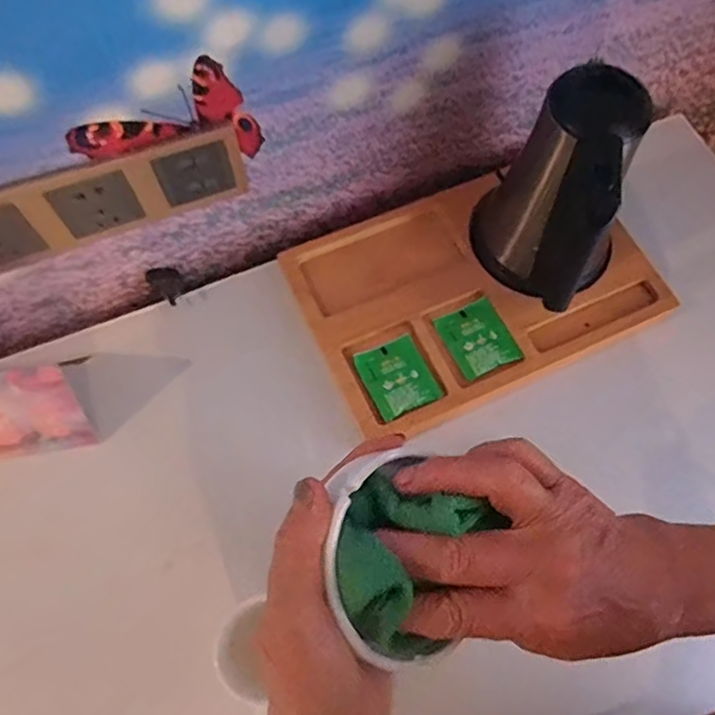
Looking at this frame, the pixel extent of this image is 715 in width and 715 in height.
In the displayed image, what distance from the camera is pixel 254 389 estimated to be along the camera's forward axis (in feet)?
1.936

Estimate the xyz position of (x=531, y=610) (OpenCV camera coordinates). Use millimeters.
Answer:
(73, 107, 249)

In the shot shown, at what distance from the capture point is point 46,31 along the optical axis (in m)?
0.386

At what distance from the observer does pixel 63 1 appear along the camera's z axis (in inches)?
14.79

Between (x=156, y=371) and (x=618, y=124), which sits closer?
(x=618, y=124)

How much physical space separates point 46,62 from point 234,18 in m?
0.121

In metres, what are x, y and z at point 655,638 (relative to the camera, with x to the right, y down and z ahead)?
(0.141, 0.133, 0.275)

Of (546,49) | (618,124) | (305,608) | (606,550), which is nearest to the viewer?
(305,608)

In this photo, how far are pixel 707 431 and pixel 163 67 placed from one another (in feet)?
1.810

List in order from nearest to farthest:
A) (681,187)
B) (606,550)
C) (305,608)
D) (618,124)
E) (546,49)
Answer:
(305,608)
(606,550)
(618,124)
(546,49)
(681,187)

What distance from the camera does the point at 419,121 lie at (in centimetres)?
58.2

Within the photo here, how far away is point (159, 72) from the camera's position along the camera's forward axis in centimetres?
43.2

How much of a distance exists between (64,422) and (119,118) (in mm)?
257

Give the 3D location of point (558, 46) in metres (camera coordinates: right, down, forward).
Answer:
(0.185, -0.284, 0.559)

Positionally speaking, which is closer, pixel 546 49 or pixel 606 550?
pixel 606 550

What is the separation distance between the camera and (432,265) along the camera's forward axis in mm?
620

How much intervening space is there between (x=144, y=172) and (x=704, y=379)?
1.771 feet

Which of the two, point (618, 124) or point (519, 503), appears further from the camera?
point (618, 124)

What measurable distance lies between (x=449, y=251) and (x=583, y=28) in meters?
0.230

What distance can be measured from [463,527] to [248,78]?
0.372 metres

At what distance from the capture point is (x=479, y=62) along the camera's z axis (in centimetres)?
54.3

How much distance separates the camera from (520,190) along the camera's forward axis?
1.837 ft

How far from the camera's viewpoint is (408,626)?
25.6cm
